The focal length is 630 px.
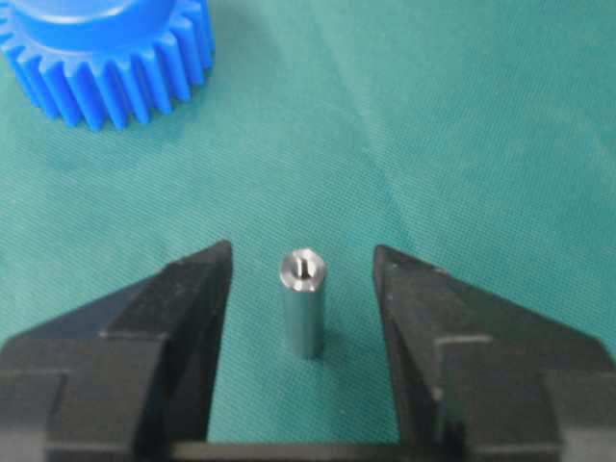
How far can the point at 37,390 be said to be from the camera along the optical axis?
80 millimetres

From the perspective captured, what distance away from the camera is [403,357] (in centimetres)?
13.4

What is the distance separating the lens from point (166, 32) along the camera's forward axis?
0.731 feet

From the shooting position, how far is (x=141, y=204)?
0.22 meters

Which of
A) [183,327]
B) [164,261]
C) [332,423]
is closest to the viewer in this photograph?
[183,327]

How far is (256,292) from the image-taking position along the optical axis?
0.674 ft

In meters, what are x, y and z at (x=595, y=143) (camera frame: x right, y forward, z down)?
(0.109, 0.233, -0.036)

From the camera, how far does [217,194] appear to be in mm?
224

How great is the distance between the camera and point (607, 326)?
19.7cm

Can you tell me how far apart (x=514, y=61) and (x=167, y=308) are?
0.663ft

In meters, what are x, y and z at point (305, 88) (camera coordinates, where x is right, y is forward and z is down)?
(0.001, 0.249, -0.061)

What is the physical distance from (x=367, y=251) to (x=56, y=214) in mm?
110

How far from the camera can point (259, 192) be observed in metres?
0.23

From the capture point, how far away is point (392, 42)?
0.855ft

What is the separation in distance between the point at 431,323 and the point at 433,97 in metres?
0.16

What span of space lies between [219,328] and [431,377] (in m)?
0.06

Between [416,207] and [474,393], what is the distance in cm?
13.5

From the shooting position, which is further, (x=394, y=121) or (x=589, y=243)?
(x=394, y=121)

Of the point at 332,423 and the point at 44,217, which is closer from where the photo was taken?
the point at 332,423

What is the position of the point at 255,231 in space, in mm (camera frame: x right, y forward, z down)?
(-17, 217, -3)

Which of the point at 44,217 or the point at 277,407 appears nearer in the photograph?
the point at 277,407

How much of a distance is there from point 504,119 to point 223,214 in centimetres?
11.3

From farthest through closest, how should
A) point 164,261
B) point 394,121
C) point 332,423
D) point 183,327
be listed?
point 394,121 → point 164,261 → point 332,423 → point 183,327
